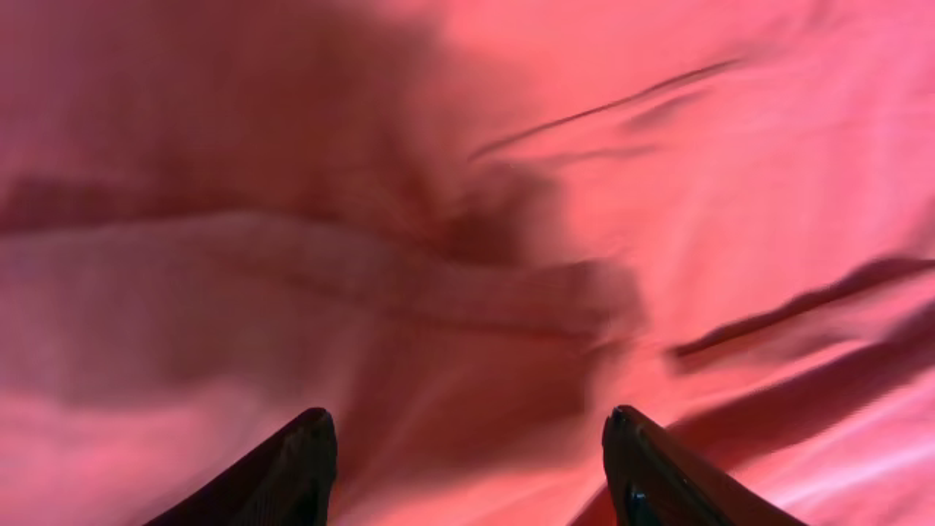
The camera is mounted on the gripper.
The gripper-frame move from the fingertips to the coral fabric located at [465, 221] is zero inches left, one inch up and three inches forward.
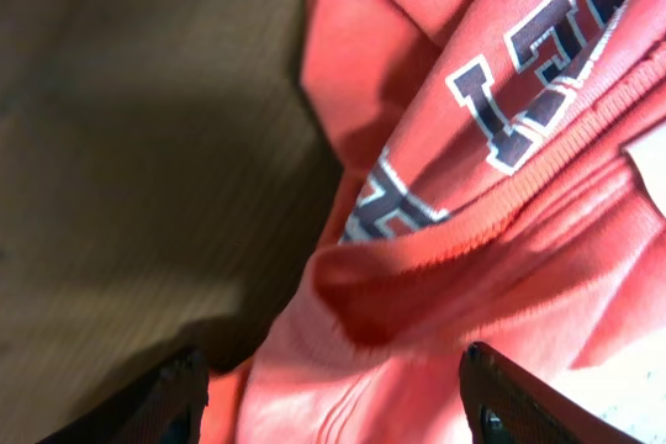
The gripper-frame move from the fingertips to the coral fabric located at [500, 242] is two inches right, one inch up and one inch forward.
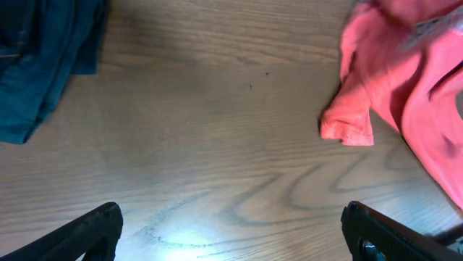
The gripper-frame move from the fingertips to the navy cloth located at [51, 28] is seven inches left, two inches up and seven inches forward.
